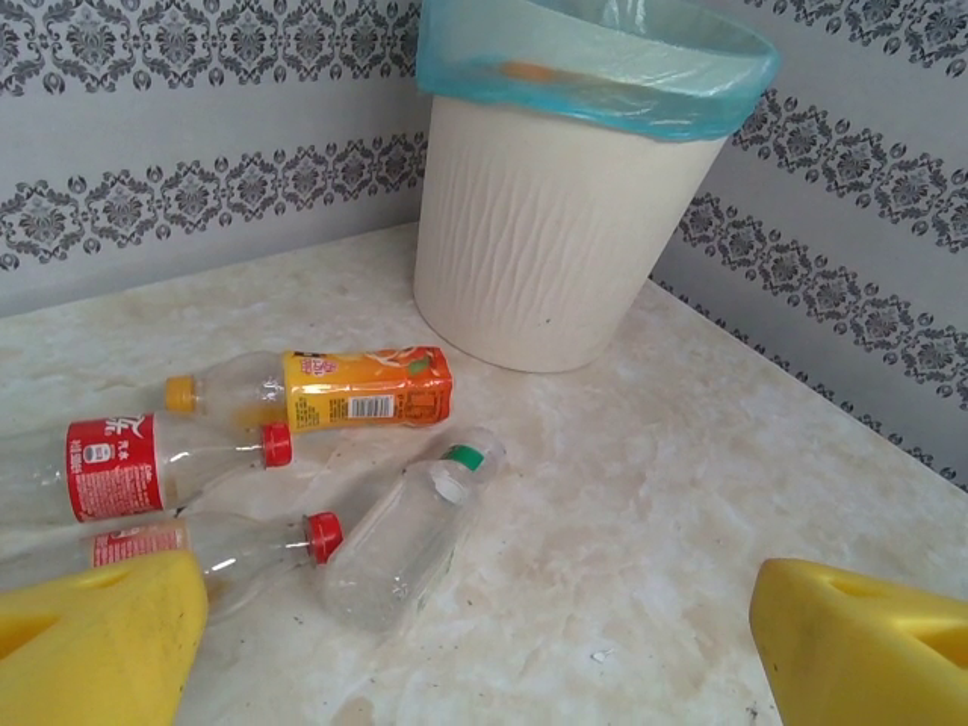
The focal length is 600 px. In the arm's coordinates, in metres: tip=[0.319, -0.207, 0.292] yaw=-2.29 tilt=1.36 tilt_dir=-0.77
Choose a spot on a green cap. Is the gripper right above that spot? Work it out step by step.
Green cap: pixel (465, 457)
Spot straight below the gripper: below the picture
Gap right in the picture ~ 0.042 m
Gap up in the picture ~ 0.235 m
Picture right, in the arm's axes = (cos(yaw), sin(yaw)) = (cos(-2.29), sin(-2.29)) = (-0.659, -0.752)
Picture up, in the arm's axes = (-sin(yaw), cos(yaw)) = (0.752, -0.659)
Move = gap right * picture right + gap up * picture up = 0.042 * (-0.659, -0.752) + 0.235 * (0.752, -0.659) = (0.149, -0.186) m
Goal = tip + move = (0.319, -0.207) + (0.149, -0.186) = (0.468, -0.393) m
Length of the move = sqrt(0.149**2 + (-0.186)**2) = 0.238 m
Lined up (within 0.02 m)? 0.238 >= 0.02, so no
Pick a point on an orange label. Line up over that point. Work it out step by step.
Orange label: pixel (363, 389)
Spot straight below the gripper: below the picture
Gap right in the picture ~ -0.036 m
Gap up in the picture ~ 0.277 m
Picture right, in the arm's axes = (cos(yaw), sin(yaw)) = (cos(-2.29), sin(-2.29)) = (-0.659, -0.752)
Picture up, in the arm's axes = (-sin(yaw), cos(yaw)) = (0.752, -0.659)
Move = gap right * picture right + gap up * picture up = -0.036 * (-0.659, -0.752) + 0.277 * (0.752, -0.659) = (0.232, -0.155) m
Goal = tip + move = (0.319, -0.207) + (0.232, -0.155) = (0.551, -0.362) m
Length of the move = sqrt(0.232**2 + (-0.155)**2) = 0.279 m
Lined up to begin with (within 0.02 m)? 0.279 >= 0.02, so no
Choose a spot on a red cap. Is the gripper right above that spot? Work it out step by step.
Red cap: pixel (324, 537)
Spot straight below the gripper: below the picture
Gap right in the picture ~ -0.039 m
Gap up in the picture ~ 0.160 m
Picture right, in the arm's axes = (cos(yaw), sin(yaw)) = (cos(-2.29), sin(-2.29)) = (-0.659, -0.752)
Picture up, in the arm's axes = (-sin(yaw), cos(yaw)) = (0.752, -0.659)
Move = gap right * picture right + gap up * picture up = -0.039 * (-0.659, -0.752) + 0.160 * (0.752, -0.659) = (0.146, -0.076) m
Goal = tip + move = (0.319, -0.207) + (0.146, -0.076) = (0.465, -0.283) m
Length of the move = sqrt(0.146**2 + (-0.076)**2) = 0.165 m
Lined up (within 0.02 m)? 0.165 >= 0.02, so no
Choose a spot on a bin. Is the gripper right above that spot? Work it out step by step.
Bin: pixel (558, 241)
Spot straight below the gripper: below the picture
Gap right in the picture ~ 0.092 m
Gap up in the picture ~ 0.384 m
Picture right, in the arm's axes = (cos(yaw), sin(yaw)) = (cos(-2.29), sin(-2.29)) = (-0.659, -0.752)
Picture up, in the arm's axes = (-sin(yaw), cos(yaw)) = (0.752, -0.659)
Move = gap right * picture right + gap up * picture up = 0.092 * (-0.659, -0.752) + 0.384 * (0.752, -0.659) = (0.228, -0.322) m
Goal = tip + move = (0.319, -0.207) + (0.228, -0.322) = (0.547, -0.529) m
Length of the move = sqrt(0.228**2 + (-0.322)**2) = 0.395 m
Lined up (within 0.02 m)? 0.395 >= 0.02, so no
